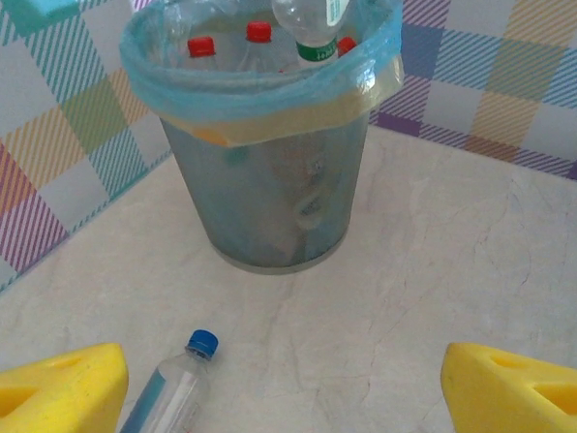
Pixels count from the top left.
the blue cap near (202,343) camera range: 402 mm
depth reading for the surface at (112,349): 86 mm
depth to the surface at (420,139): 689 mm
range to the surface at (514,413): 67 mm
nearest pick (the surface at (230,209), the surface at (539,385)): The surface at (539,385)
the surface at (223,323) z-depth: 457 mm
